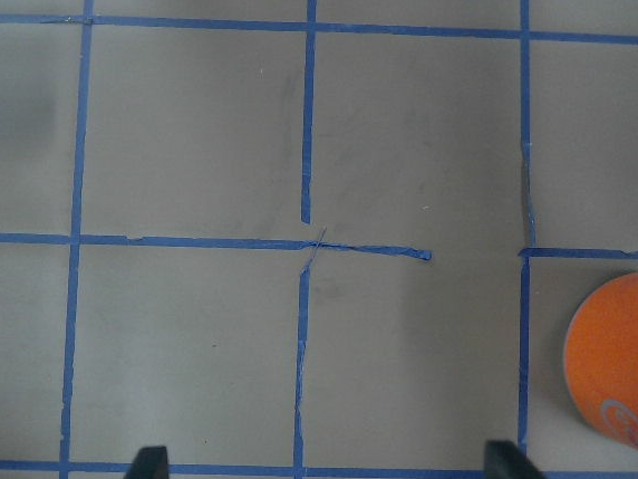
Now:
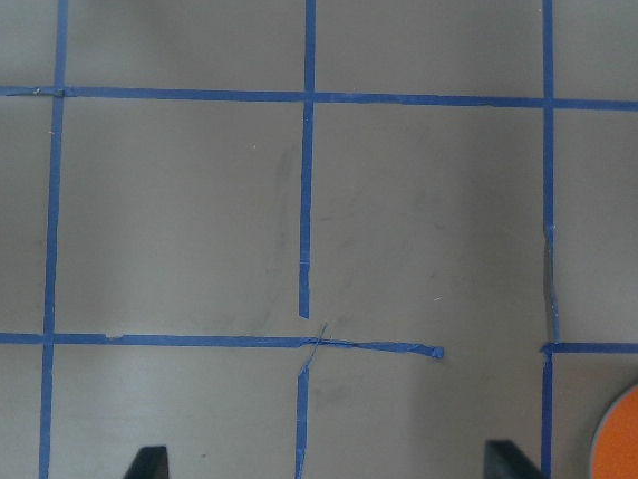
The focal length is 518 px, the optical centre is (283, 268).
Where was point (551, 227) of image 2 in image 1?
[527, 144]
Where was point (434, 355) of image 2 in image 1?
[422, 257]
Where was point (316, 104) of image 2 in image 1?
[317, 33]
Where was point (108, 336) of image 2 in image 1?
[129, 238]
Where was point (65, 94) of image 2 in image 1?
[93, 22]
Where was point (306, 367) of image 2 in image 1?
[307, 267]
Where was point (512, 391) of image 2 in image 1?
[493, 290]
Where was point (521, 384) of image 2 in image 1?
[501, 284]
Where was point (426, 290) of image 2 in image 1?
[415, 200]
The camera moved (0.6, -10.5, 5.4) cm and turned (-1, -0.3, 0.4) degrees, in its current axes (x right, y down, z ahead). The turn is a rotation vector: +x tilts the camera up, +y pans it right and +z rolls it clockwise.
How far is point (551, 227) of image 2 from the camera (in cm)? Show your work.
Same point in image 1: (527, 144)
Lens distortion: small
Without the rotation = (527, 144) rotated by (1, 0.3, -0.4) degrees = (530, 132)
Disparity in y = 132 - 227 = -95 px
Pixels from centre = 132 - 268 = -136 px
Depth = (focal length * move down - pixels from centre * move ahead) / disparity = (518 * (-10.5) - (-136) * 5.4) / (-95) = (-5439 - (-734.4)) / (-95) = -4704.6 / (-95) = 49.5 cm
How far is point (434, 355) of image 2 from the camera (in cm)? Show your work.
Same point in image 1: (422, 257)
Lens distortion: small
Without the rotation = (422, 257) rotated by (1, 0.3, -0.4) degrees = (425, 247)
Disparity in y = 247 - 355 = -108 px
Pixels from centre = 247 - 268 = -21 px
Depth = (focal length * move down - pixels from centre * move ahead) / disparity = (518 * (-10.5) - (-21) * 5.4) / (-108) = (-5439 - (-113.4)) / (-108) = -5325.6 / (-108) = 49.3 cm
